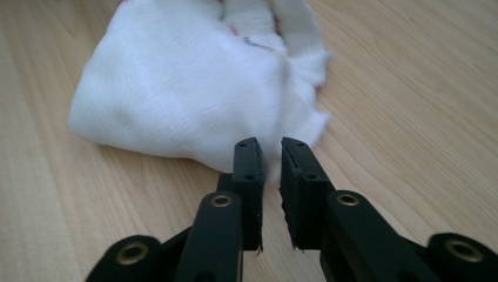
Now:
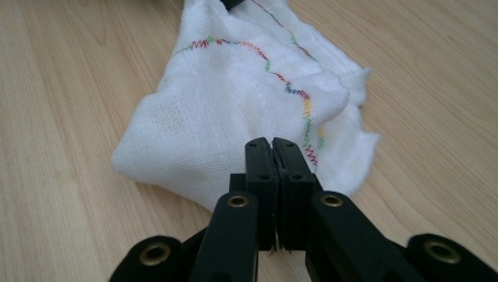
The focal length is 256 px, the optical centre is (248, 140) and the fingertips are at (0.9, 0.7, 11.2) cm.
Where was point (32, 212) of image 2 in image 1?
[4, 184]
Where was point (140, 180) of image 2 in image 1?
[99, 142]
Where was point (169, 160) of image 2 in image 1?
[124, 123]
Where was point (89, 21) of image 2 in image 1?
[61, 14]
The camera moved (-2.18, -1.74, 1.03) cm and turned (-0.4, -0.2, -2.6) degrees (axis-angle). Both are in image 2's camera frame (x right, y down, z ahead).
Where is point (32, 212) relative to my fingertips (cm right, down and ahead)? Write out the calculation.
Same point in image 1: (4, 184)
Lens distortion: small
With the camera's turn undone = (4, 184) rotated by (0.4, 0.2, 2.6) degrees = (4, 171)
Shift in y = 171 - 212 = -41 px
Pixels from centre = 171 - 140 = 31 px
Depth = (focal length * move down - pixels from centre * move ahead) / shift = (256 * (-1.74) - 31 * 1.03) / (-41) = (-445.44 - 31.93) / (-41) = -477.37 / (-41) = 11.6 cm
Right of the camera = (x - centre x) * depth / focal length = (32 - 248) * 11.6 / 256 = -9.8 cm
Down from the camera = (y - centre y) * depth / focal length = (212 - 140) * 11.6 / 256 = 3.3 cm
From the fingertips = (right, down, depth) - fingertips = (-9.8, 3.3, 11.6) - (0.9, 0.7, 11.2) = (-10.7, 2.6, 0.4) cm
Between the fingers? no
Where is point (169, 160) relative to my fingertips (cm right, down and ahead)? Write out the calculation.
Same point in image 1: (124, 123)
Lens distortion: small
With the camera's turn undone = (124, 123) rotated by (0.4, 0.2, 2.6) degrees = (126, 116)
Shift in y = 116 - 160 = -44 px
Pixels from centre = 116 - 140 = -24 px
Depth = (focal length * move down - pixels from centre * move ahead) / shift = (256 * (-1.74) - (-24) * 1.03) / (-44) = (-445.44 - (-24.72)) / (-44) = -420.72 / (-44) = 9.6 cm
Right of the camera = (x - centre x) * depth / focal length = (169 - 248) * 9.6 / 256 = -3.0 cm
Down from the camera = (y - centre y) * depth / focal length = (160 - 140) * 9.6 / 256 = 0.8 cm
From the fingertips = (right, down, depth) - fingertips = (-3.0, 0.8, 9.6) - (0.9, 0.7, 11.2) = (-3.9, 0.1, -1.6) cm
Between the fingers? maybe
